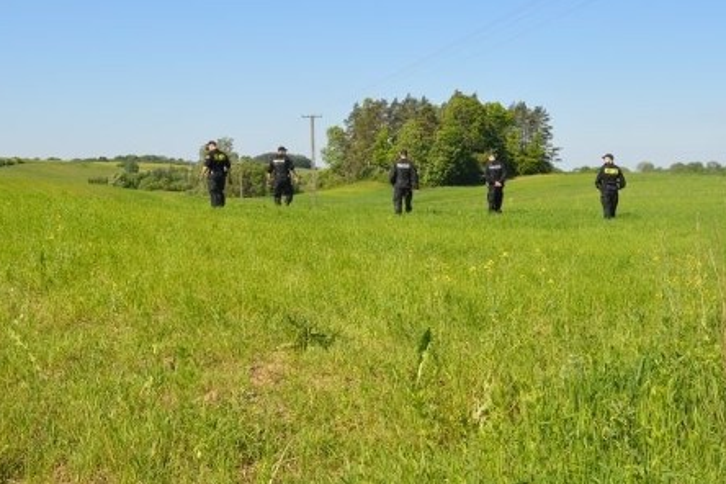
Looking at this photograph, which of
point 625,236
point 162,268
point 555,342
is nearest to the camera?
point 555,342

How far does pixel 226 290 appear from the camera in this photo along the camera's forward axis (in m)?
8.75

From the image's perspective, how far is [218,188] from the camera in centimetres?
2464

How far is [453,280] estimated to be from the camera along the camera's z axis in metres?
9.56

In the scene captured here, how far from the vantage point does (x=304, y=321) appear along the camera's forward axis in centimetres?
749

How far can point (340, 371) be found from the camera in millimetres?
6341

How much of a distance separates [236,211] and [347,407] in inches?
633

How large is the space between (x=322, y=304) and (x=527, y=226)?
1219 centimetres

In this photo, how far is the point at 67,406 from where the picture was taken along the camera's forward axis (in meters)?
5.36

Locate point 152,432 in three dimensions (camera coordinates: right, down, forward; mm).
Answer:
(-1324, 1198, 4870)

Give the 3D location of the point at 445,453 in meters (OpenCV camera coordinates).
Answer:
(0.47, 1.22, 4.45)

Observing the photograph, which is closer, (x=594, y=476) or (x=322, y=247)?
(x=594, y=476)

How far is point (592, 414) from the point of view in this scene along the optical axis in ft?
15.4

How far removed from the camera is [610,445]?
13.6 feet

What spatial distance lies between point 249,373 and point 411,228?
36.6 ft

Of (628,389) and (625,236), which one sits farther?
(625,236)

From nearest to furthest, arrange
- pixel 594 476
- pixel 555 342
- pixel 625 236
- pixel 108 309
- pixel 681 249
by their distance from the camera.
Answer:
pixel 594 476, pixel 555 342, pixel 108 309, pixel 681 249, pixel 625 236

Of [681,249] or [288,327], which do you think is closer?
[288,327]

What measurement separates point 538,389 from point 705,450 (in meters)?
1.08

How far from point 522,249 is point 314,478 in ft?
31.9

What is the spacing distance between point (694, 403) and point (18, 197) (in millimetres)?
16921

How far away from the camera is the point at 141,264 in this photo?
10.1m

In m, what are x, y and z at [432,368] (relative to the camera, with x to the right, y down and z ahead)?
(0.54, 0.98, 5.99)
